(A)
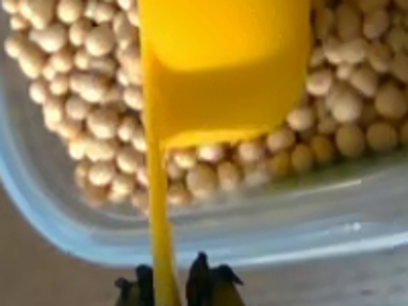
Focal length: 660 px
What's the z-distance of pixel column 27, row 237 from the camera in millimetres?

274

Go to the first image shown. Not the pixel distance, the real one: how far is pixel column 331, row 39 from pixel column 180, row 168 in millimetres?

46

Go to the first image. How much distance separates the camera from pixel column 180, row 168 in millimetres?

158

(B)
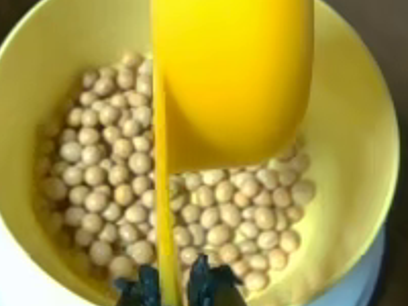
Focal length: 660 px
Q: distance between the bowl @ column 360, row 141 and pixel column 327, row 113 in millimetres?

19

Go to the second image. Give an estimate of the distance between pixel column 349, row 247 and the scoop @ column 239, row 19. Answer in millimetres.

93

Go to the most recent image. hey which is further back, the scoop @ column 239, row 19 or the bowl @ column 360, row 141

bowl

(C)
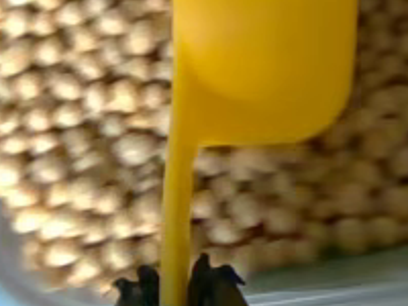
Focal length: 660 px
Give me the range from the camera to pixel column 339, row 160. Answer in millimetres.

141

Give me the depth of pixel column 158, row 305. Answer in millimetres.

91

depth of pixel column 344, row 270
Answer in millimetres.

131

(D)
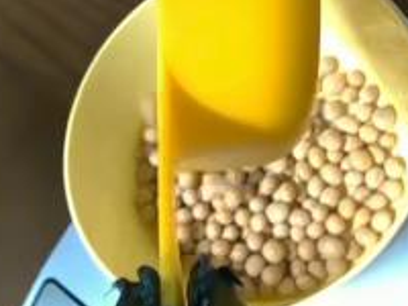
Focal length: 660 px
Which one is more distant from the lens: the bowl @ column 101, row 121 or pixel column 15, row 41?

pixel column 15, row 41

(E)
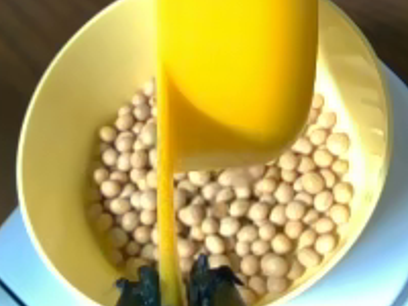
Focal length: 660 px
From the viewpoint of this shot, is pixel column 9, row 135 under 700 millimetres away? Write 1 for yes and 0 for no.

1

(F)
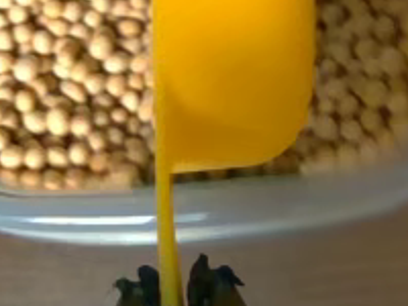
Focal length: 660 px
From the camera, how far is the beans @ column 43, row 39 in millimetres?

186

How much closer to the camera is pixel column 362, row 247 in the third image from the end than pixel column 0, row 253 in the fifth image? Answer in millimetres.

61

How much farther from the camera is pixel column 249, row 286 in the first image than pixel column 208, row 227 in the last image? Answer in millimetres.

53

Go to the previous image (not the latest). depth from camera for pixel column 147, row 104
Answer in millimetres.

253

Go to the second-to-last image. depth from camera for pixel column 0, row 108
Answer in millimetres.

336

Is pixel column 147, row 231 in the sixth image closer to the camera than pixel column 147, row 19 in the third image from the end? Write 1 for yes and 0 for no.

1

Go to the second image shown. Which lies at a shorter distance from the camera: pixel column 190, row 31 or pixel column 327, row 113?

pixel column 190, row 31

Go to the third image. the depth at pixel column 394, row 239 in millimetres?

137

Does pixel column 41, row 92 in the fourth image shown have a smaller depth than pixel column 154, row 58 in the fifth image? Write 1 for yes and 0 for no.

0

